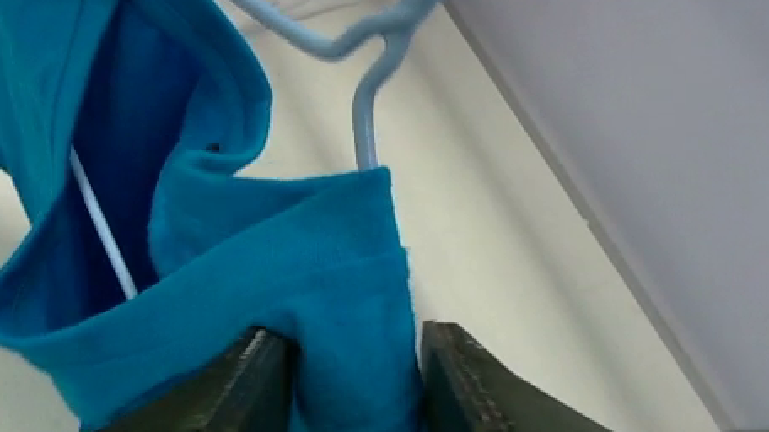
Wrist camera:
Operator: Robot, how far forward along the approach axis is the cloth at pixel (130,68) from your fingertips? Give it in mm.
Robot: 88 millimetres
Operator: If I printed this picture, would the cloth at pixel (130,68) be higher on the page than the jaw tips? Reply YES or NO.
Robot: YES
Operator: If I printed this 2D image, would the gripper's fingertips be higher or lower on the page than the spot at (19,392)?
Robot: higher
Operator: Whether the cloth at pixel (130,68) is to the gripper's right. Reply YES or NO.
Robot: NO
